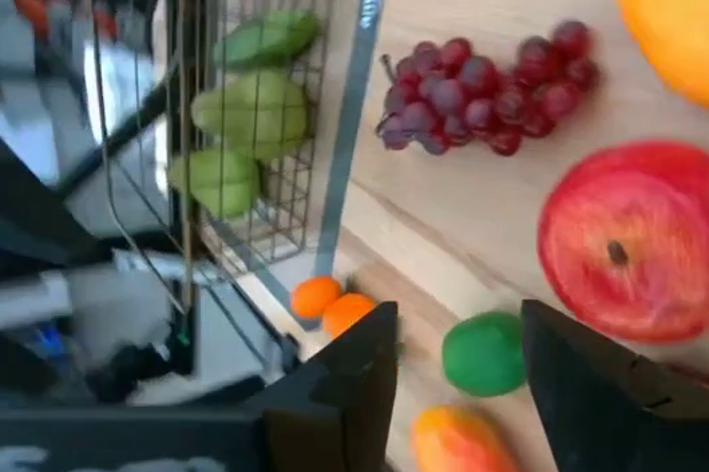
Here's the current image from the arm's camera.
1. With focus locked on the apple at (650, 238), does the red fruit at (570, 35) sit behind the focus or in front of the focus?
Behind the focus.
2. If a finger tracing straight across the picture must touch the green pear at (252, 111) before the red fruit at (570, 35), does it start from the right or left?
Left.
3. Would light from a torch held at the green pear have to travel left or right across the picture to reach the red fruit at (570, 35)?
Right.
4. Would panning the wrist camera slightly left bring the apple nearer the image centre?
No.
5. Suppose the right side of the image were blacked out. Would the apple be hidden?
Yes.
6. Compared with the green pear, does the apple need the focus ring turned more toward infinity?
No.
